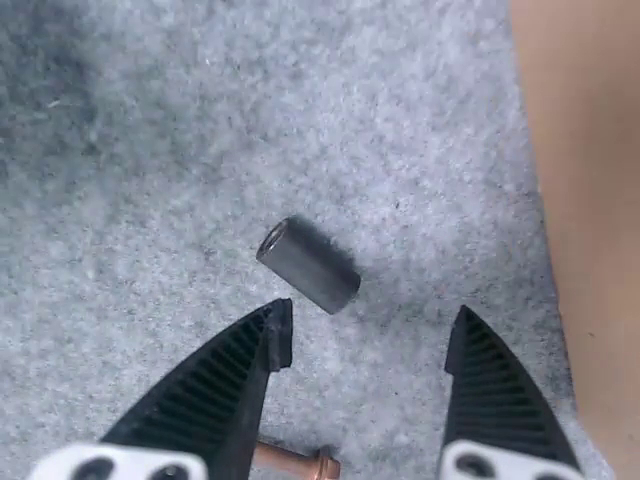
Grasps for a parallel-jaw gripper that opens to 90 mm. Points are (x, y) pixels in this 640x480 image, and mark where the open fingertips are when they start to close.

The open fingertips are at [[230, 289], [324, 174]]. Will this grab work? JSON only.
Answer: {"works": true}

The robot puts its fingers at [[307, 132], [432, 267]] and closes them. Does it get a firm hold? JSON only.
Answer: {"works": false, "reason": "misses"}

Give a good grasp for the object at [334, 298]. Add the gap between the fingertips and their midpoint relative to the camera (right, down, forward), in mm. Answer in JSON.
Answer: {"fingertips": [[275, 297], [346, 219]], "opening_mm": 40, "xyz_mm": [-7, 7, 163]}

